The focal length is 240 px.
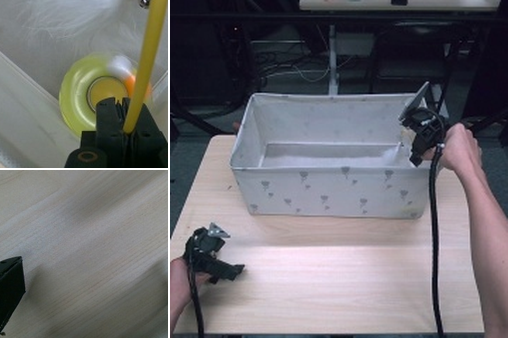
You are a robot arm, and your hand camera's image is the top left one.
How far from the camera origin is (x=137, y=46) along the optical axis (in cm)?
27.3

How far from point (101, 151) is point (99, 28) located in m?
0.217

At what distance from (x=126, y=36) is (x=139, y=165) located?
21.3 cm

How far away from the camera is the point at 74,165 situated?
6.9 centimetres

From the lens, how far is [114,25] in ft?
0.901

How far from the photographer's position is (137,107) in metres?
0.081

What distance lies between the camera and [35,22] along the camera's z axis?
27.8 cm

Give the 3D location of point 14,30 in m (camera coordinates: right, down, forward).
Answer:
(-0.077, -0.058, 0.279)

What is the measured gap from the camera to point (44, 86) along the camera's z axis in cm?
27.9

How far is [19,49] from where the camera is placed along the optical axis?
28.0 centimetres

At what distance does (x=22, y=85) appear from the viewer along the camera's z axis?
0.892 ft

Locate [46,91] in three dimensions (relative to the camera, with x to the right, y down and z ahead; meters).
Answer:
(-0.042, 0.009, 0.279)

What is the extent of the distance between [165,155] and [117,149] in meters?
0.017

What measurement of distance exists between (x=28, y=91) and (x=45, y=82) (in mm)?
21

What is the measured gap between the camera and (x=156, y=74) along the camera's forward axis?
274mm

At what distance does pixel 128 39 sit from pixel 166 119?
0.106 metres

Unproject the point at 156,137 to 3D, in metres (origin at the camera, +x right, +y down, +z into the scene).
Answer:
(0.024, 0.018, 0.079)
